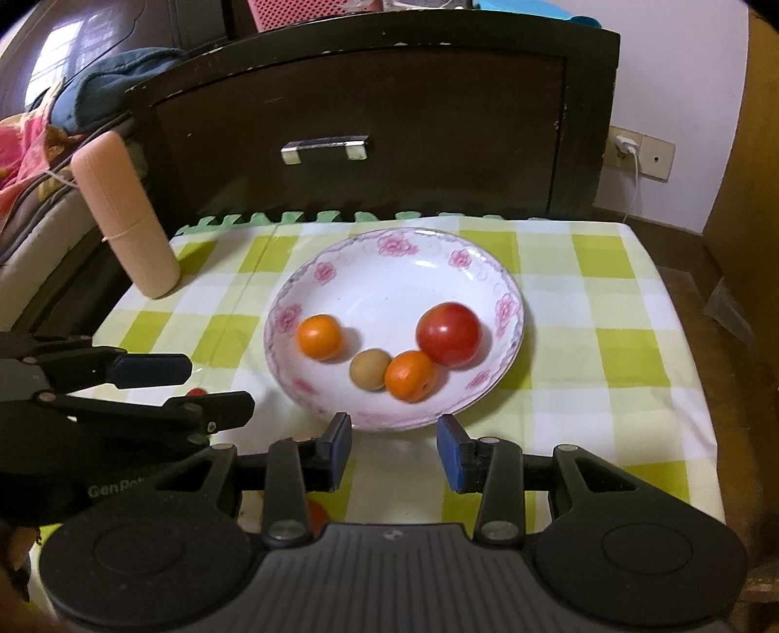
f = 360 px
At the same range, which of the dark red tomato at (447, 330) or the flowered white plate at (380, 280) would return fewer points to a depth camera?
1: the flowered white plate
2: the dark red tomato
2
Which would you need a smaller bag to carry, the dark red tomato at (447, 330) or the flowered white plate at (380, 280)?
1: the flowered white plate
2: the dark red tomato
2
